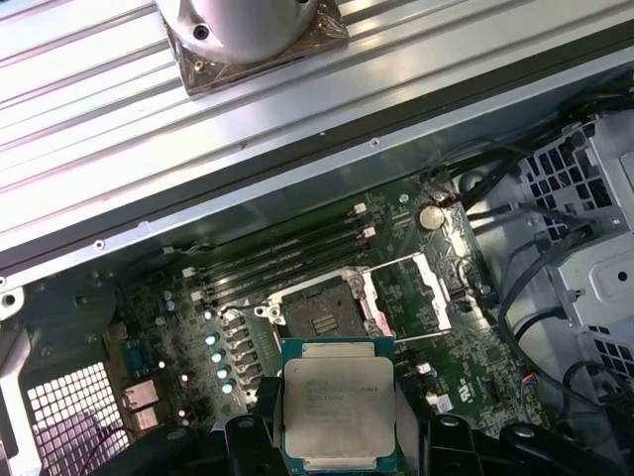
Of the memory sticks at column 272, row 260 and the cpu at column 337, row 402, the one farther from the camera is the memory sticks.
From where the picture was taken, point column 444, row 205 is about 329mm away.
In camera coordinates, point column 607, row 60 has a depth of 185mm.
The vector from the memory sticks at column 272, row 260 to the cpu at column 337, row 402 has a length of 187mm.
